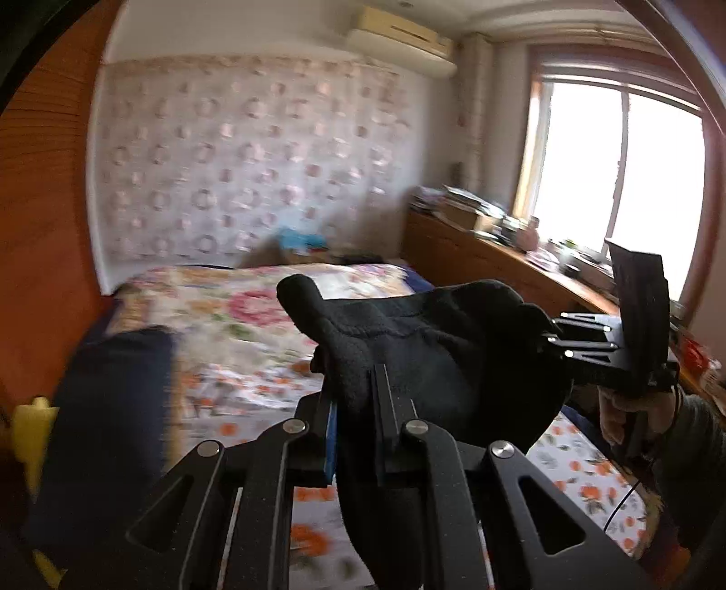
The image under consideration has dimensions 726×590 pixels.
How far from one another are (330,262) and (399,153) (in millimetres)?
1008

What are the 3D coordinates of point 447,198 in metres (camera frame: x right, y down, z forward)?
(0.617, -0.729, 1.732)

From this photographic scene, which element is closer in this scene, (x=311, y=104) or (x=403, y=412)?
(x=403, y=412)

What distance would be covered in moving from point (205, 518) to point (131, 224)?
202.3 centimetres

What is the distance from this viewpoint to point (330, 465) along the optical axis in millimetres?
68

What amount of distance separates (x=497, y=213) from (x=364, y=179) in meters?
0.972

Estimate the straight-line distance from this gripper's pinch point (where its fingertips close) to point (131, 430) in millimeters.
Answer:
197

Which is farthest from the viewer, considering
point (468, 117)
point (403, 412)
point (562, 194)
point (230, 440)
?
point (468, 117)

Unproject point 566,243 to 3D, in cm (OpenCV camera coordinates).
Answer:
(126.8, -38.0, 131.5)

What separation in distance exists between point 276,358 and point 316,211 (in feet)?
4.514

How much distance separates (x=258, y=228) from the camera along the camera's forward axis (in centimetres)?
175.7

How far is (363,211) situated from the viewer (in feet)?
6.598

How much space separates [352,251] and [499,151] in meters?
1.407

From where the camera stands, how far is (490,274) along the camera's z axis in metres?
1.524

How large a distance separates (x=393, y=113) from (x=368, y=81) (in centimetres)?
31.4

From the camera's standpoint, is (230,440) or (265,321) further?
(265,321)

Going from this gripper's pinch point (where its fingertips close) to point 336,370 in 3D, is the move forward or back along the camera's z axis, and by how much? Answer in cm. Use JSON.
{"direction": "back", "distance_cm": 2.5}

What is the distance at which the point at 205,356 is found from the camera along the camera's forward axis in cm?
70.1

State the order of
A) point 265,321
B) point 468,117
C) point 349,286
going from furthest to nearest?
1. point 468,117
2. point 349,286
3. point 265,321

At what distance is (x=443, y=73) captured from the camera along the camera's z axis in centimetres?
154.5

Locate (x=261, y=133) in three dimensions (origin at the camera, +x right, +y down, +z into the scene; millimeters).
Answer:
(-597, -1085, 1450)

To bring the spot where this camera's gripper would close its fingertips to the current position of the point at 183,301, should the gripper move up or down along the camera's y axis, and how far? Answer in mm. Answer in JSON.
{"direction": "up", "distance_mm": 53}

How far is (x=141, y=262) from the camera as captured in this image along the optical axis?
4.862ft

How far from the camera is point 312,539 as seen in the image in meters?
0.194

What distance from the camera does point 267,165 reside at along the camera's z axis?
1.575 meters

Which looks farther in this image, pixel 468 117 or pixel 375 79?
pixel 468 117

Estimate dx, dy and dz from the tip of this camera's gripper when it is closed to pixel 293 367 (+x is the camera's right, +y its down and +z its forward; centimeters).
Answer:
(-17.1, 13.1, 60.9)
